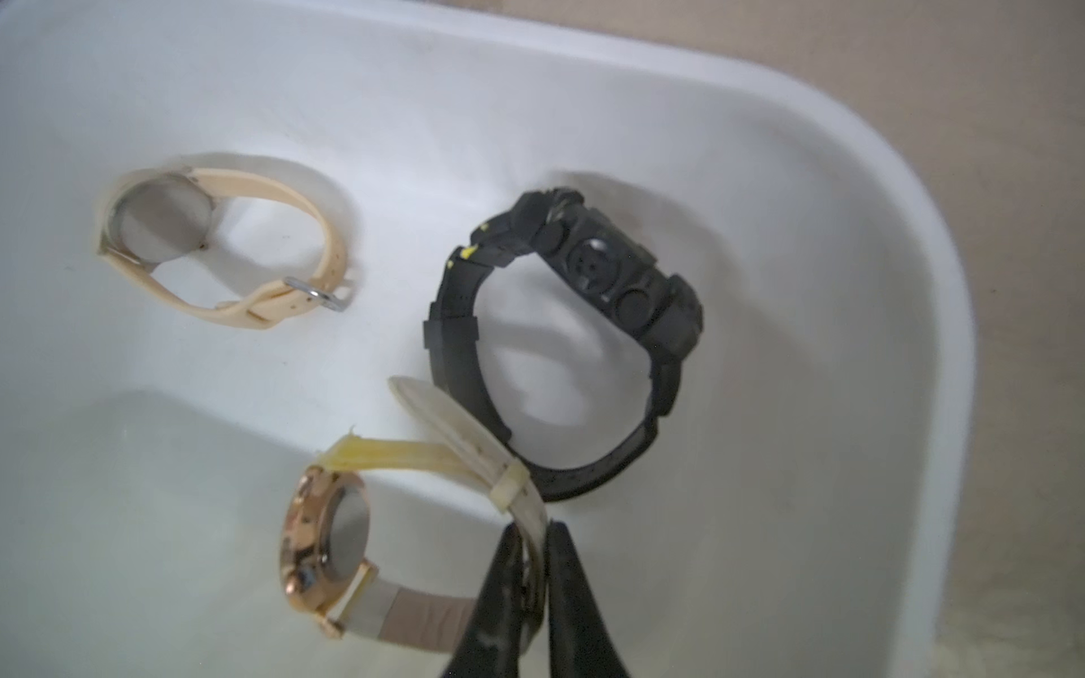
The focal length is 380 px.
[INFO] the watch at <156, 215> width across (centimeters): 5.4
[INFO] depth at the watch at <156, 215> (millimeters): 137
